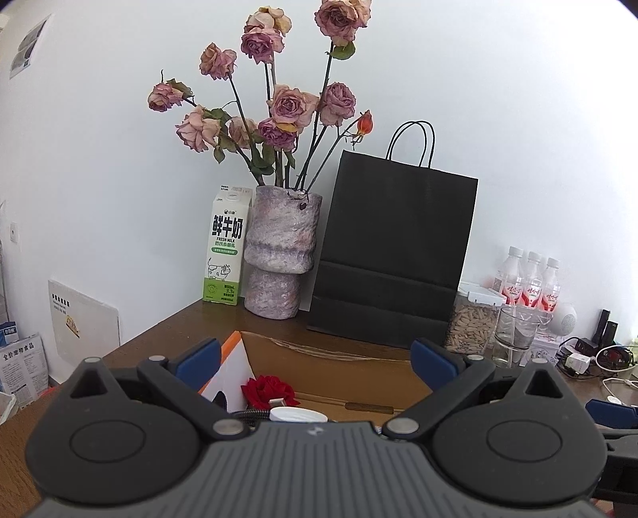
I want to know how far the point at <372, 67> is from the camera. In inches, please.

21.5

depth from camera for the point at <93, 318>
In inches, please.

30.0

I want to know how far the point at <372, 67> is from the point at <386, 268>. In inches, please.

17.5

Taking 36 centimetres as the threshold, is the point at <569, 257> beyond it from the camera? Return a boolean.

true

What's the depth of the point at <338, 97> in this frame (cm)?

41.1

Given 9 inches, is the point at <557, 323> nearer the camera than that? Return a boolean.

false

